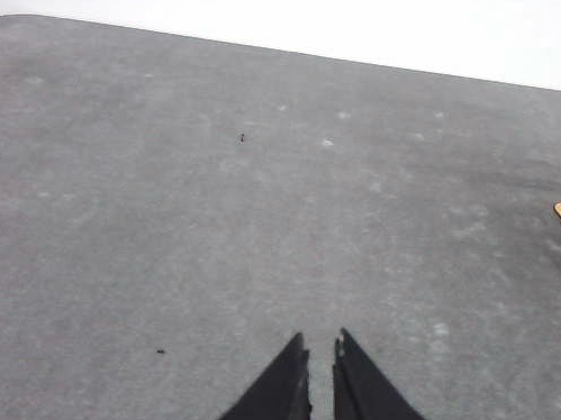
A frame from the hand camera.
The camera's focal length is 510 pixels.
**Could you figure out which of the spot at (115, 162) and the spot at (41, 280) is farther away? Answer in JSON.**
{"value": "spot at (115, 162)"}

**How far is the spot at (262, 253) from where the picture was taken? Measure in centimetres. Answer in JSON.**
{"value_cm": 32.7}

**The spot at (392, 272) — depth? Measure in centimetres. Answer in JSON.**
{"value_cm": 32.4}

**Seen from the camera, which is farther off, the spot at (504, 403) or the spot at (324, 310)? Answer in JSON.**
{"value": "spot at (324, 310)"}

